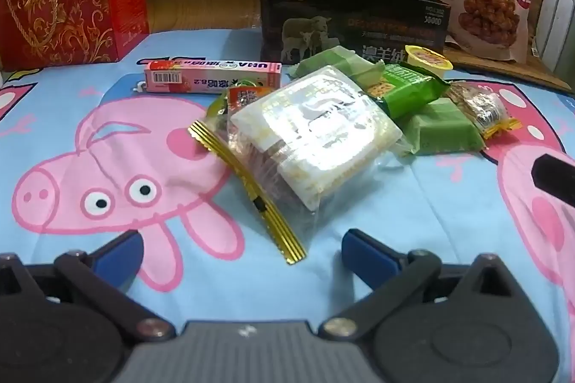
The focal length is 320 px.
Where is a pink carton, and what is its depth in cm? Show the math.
Location: (183, 75)
Endpoints: (212, 93), (213, 60)
Size in pixels = sqrt((213 - 212)**2 + (93 - 60)**2) = 33 px
True size ~ 2.7 cm
Distance from the camera = focal length * true size / size in pixels = 320 * 2.7 / 33 = 26.2 cm
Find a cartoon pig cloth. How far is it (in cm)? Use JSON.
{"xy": [143, 176], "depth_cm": 18.4}
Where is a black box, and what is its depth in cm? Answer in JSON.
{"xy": [372, 19], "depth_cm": 26.6}
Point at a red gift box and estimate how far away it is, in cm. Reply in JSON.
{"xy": [77, 6], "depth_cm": 28.4}
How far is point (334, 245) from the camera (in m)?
0.148
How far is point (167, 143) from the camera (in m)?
0.207
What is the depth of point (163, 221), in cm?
15.9
